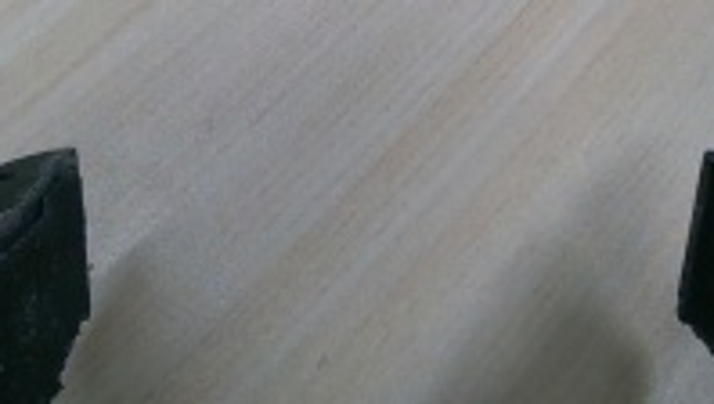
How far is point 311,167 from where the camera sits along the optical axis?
4.70 inches

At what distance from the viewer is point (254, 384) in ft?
0.36

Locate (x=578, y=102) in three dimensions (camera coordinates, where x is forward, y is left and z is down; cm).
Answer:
(12.7, -3.5, -1.6)

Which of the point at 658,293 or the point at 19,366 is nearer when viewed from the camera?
the point at 19,366

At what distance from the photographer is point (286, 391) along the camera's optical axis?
109 mm

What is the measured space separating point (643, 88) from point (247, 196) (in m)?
0.07

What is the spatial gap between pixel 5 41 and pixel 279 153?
0.05 m

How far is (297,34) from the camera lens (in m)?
0.13

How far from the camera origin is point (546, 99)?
0.13m

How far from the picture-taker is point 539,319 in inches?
4.54

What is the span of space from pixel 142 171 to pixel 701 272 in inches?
3.03

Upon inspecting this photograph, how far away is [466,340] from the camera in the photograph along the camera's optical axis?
11.3 centimetres

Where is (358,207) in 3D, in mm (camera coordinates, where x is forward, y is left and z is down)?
(118, 0, 1)

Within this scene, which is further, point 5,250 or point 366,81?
point 366,81

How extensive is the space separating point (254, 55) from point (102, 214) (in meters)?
0.03

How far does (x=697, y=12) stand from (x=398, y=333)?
0.08 meters

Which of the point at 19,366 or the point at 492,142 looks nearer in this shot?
the point at 19,366

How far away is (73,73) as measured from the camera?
4.75 inches

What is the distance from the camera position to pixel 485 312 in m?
0.12

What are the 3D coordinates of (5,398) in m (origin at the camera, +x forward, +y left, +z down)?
(0.072, 0.032, 0.018)
